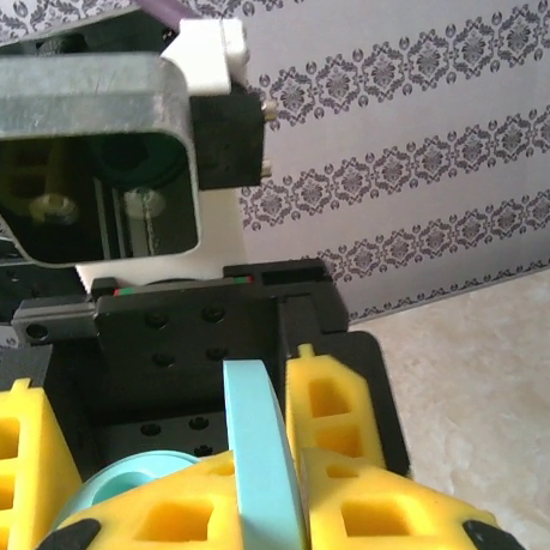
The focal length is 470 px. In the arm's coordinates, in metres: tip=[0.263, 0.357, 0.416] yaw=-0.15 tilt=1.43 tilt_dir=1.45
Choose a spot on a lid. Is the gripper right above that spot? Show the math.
Lid: at (259, 445)
Spot straight below the gripper: (285, 470)
Offset right in the image ≈ -0.001 m
Offset up in the image ≈ -0.008 m, ignoring height (the point only appears above the landing spot because of the viewpoint)
Image right, in the arm's axes = (cos(yaw), sin(yaw)) = (cos(-0.15), sin(-0.15)) = (0.989, -0.149)
Image up, in the arm's axes = (-sin(yaw), cos(yaw)) = (0.149, 0.989)
Move = offset right * image right + offset up * image up = -0.001 * (0.989, -0.149) + (-0.008) * (0.149, 0.989) = (-0.002, -0.008) m
Target = tip + move = (0.263, 0.357) + (-0.002, -0.008) = (0.261, 0.349) m
Length of the move = sqrt((-0.002)^2 + (-0.008)^2) = 0.008 m
Lined up (within 0.02 m)? 0.008 < 0.02, so yes
